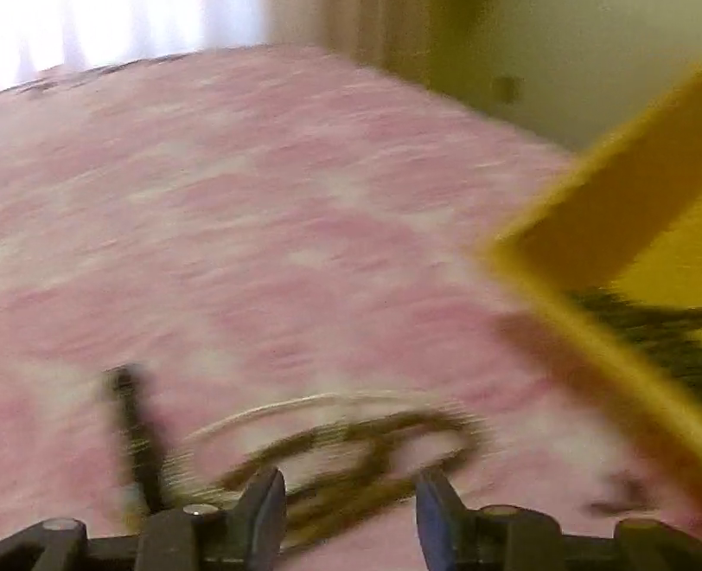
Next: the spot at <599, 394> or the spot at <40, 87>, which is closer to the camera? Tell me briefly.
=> It's the spot at <599, 394>.
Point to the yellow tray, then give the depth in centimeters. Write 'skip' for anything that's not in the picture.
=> <552, 261>, 32.5 centimeters
